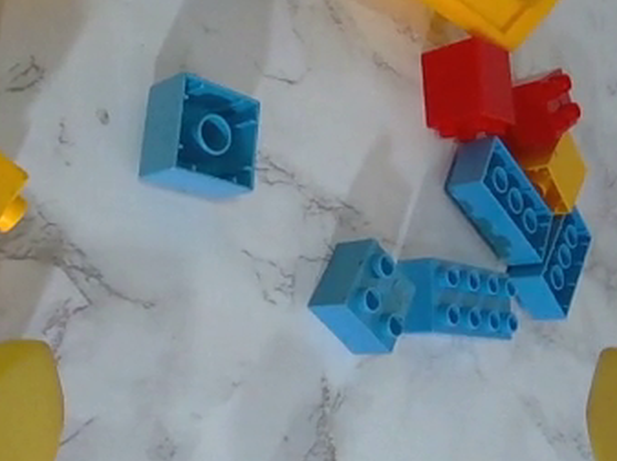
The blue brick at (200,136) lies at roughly 0.221 m from the camera.
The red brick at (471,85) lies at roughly 0.330 m from the camera.
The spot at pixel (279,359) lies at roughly 0.262 m from the camera.
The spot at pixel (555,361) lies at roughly 0.409 m from the camera.
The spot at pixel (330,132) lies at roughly 0.296 m from the camera.
